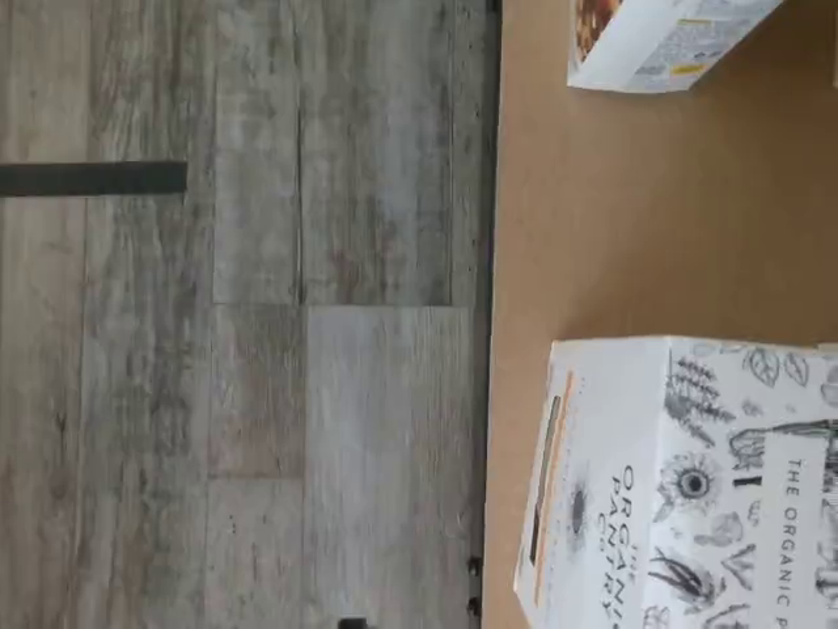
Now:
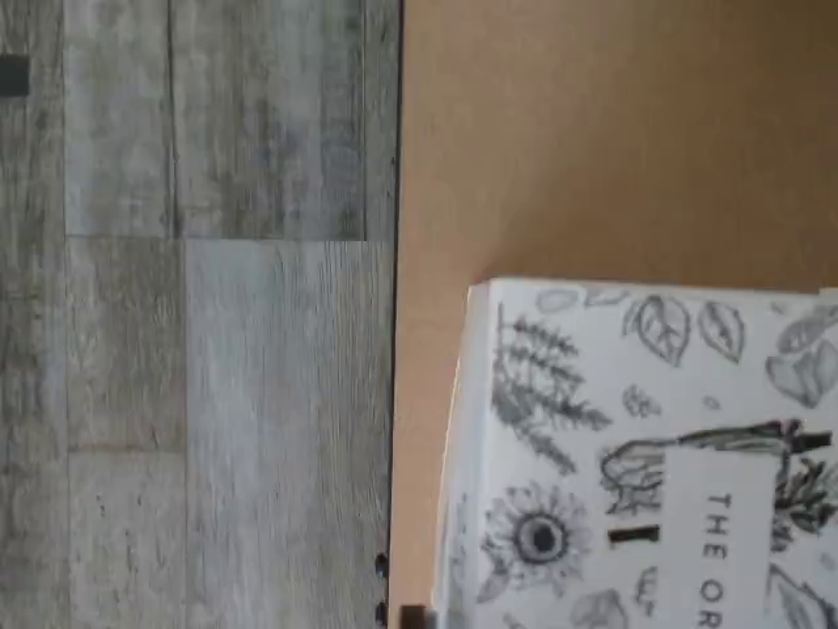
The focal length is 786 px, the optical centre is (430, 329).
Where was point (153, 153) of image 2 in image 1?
[284, 238]
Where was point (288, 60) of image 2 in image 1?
[391, 166]
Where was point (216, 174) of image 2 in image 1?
[333, 254]
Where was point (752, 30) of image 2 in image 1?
[759, 152]
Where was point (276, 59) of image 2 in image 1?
[382, 165]
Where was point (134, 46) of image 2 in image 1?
[271, 155]
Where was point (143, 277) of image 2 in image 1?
[273, 335]
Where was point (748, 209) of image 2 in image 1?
[760, 285]
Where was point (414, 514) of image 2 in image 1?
[506, 521]
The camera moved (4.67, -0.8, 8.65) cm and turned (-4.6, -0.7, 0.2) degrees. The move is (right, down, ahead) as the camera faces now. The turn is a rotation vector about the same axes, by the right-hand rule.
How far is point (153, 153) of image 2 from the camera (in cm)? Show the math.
Same point in image 1: (284, 238)
Lens distortion: small
Corrected for the turn = (284, 238) rotated by (4.6, 0.7, -0.2) degrees = (292, 174)
Disparity in x = 292 - 153 = 139 px
Pixels from centre = 292 - 430 = -138 px
Depth = (focal length × move right - pixels from centre × move ahead) / disparity = (786 × 4.67 - (-138) × 8.65) / 139 = (3670.62 - (-1193.7)) / 139 = 4864.32 / 139 = 35.0 cm
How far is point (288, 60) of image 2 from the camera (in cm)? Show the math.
Same point in image 1: (391, 166)
Lens distortion: small
Corrected for the turn = (391, 166) rotated by (4.6, 0.7, -0.2) degrees = (399, 99)
Disparity in x = 399 - 288 = 111 px
Pixels from centre = 399 - 430 = -31 px
Depth = (focal length × move right - pixels from centre × move ahead) / disparity = (786 × 4.67 - (-31) × 8.65) / 111 = (3670.62 - (-268.15)) / 111 = 3938.77 / 111 = 35.5 cm
